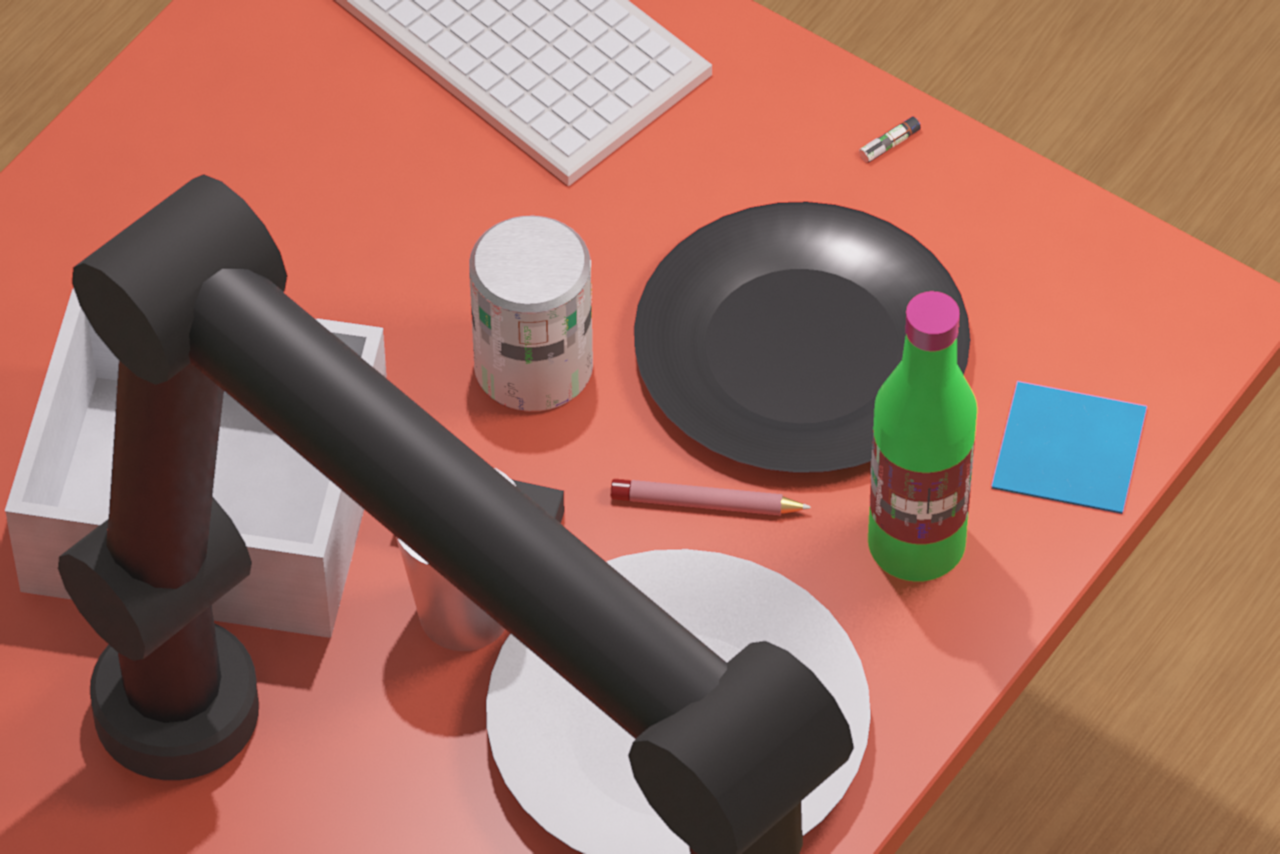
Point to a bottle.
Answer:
(923, 450)

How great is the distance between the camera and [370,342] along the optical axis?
302.4 cm

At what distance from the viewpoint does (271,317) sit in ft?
8.246

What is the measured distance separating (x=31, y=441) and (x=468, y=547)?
0.594 metres

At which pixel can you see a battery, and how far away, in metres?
(890, 139), 3.211 metres

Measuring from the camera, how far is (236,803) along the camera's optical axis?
2.937m

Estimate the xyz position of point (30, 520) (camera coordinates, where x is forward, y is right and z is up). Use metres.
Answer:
(2.958, -0.360, -0.055)

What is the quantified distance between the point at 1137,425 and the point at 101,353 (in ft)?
2.101

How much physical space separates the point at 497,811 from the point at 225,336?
51.5 centimetres

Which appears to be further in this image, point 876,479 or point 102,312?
point 876,479

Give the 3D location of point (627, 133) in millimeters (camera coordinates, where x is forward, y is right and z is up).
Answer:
(3216, -8, 188)

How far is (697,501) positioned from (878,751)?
0.666 ft

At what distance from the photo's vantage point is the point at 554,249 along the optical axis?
3.035m

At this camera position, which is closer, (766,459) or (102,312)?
(102,312)

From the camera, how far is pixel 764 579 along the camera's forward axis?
300.2 centimetres

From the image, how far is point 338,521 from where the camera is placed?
2969 mm

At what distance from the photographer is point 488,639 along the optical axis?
9.822 feet

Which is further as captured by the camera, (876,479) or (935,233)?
(935,233)

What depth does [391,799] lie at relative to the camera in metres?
2.938
